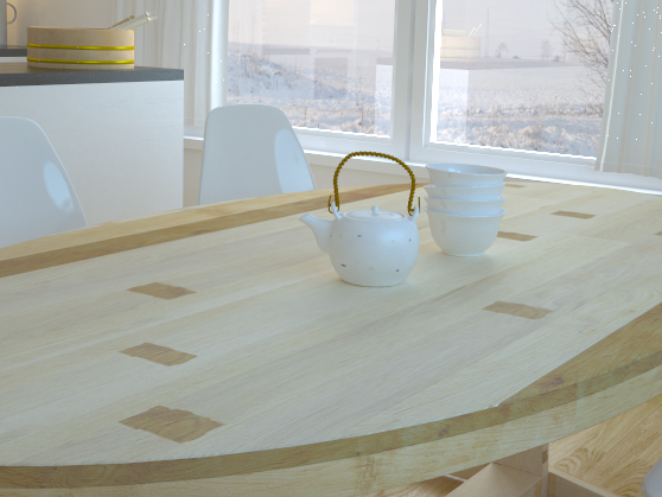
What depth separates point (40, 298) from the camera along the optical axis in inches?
61.3

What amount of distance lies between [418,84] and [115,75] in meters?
1.47

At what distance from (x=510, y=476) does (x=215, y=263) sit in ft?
3.50

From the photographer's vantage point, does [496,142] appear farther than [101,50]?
Yes

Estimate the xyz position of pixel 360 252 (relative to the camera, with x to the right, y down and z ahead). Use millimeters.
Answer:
(46, 5, 1639)

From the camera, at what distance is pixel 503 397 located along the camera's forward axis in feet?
3.92

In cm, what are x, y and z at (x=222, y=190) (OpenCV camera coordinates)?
(-30, -16, 294)

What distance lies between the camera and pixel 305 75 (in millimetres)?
4931

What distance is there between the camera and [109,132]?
3.62 metres

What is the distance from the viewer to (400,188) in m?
2.68

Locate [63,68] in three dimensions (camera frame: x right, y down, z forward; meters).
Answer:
(-0.93, -0.63, 3.64)

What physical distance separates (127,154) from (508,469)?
6.04 ft

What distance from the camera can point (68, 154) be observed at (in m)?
3.49

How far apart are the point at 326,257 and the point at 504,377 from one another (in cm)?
66

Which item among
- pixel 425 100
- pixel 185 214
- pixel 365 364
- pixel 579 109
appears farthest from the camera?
pixel 425 100

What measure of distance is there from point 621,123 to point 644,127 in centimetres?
10

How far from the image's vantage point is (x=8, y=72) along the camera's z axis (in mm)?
3274

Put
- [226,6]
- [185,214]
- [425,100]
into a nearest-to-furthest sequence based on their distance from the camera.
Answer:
[185,214] → [425,100] → [226,6]

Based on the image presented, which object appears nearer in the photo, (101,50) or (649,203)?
(649,203)

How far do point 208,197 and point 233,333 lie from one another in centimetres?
153

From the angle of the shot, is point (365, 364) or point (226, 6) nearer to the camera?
point (365, 364)

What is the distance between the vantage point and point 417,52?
4.52 metres

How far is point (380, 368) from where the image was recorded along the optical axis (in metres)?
1.28
